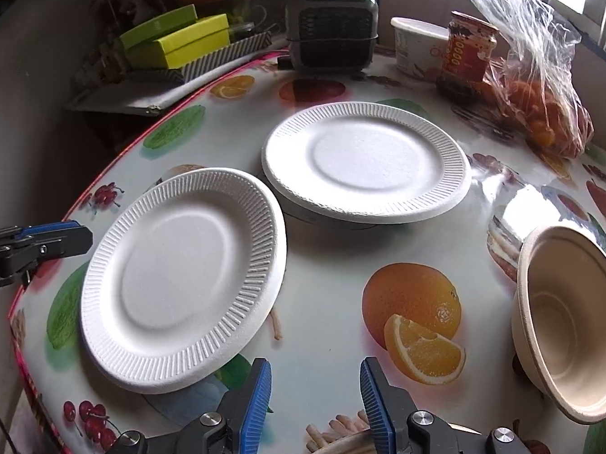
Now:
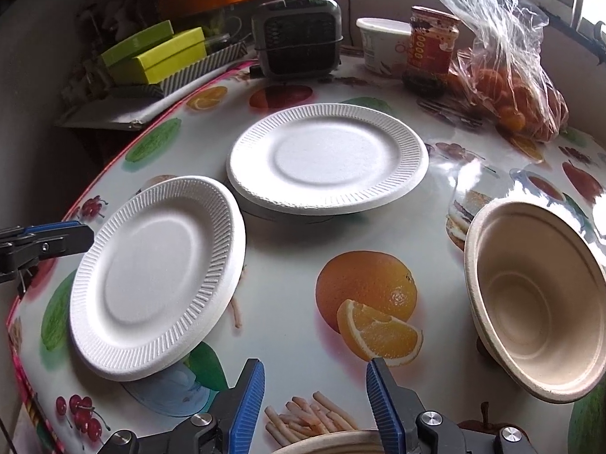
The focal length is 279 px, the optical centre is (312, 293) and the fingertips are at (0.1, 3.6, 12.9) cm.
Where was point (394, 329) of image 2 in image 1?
[439, 347]
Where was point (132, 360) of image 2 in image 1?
[156, 371]
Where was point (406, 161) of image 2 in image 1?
[450, 171]
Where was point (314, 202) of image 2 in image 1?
[361, 208]
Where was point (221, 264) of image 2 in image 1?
[263, 269]
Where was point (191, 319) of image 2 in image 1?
[229, 330]
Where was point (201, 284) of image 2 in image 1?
[239, 290]
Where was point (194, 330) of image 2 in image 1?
[233, 343]
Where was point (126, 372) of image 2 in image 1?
[150, 385]
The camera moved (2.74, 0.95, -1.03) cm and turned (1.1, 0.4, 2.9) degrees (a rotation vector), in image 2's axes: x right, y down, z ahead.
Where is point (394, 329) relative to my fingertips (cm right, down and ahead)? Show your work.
Match in image 1: (439, 347)
Lens distortion: too large to triangulate
Estimated depth ≈ 16.4 cm
Right of the camera = (x − centre x) × depth / focal length = (394 − 312) × 16.4 / 279 = 4.8 cm
Down from the camera = (y − centre y) × depth / focal length = (329 − 293) × 16.4 / 279 = 2.1 cm
Offset = (right, down, depth) − fingertips = (4.8, 2.1, 16.4) − (0.1, 3.6, 12.9) = (4.7, -1.5, 3.5) cm
Is that point where the fingertips would close? no
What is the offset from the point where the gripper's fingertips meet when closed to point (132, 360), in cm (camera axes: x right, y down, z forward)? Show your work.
Match in image 1: (156, 371)
Lens distortion: too large to triangulate
Estimated depth ≈ 15.5 cm
Right of the camera ≈ -12.2 cm
Down from the camera ≈ 4.5 cm
Offset = (right, down, depth) − fingertips = (-12.2, 4.5, 15.5) − (0.1, 3.6, 12.9) = (-12.3, 0.9, 2.6) cm
Is that point where the fingertips would close? no
